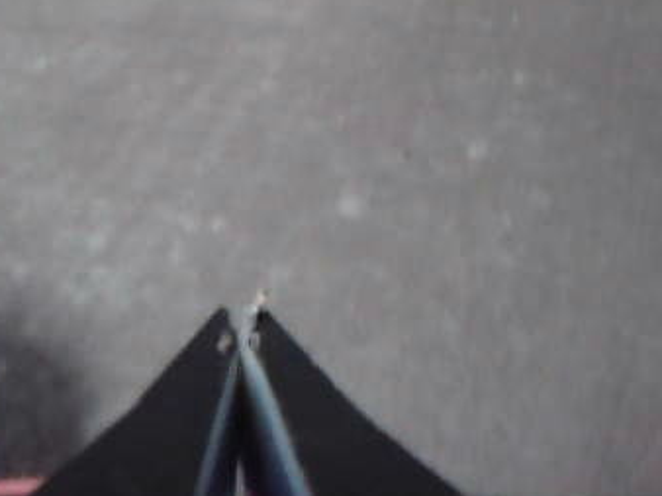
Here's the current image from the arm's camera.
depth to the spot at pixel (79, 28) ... 67.0cm
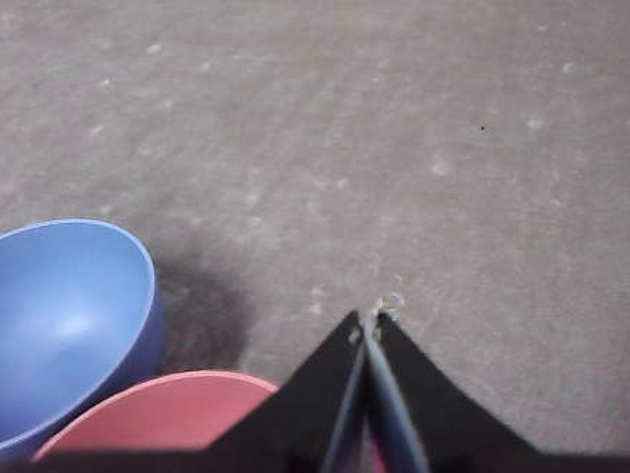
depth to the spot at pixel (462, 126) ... 50.5cm
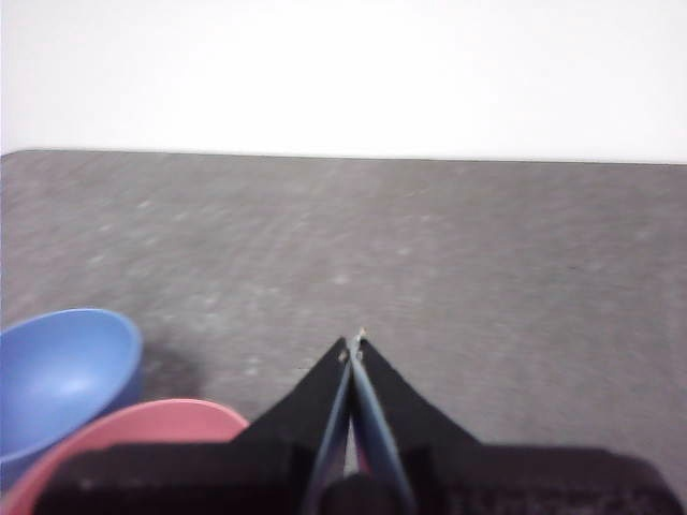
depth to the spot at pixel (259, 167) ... 80.8cm
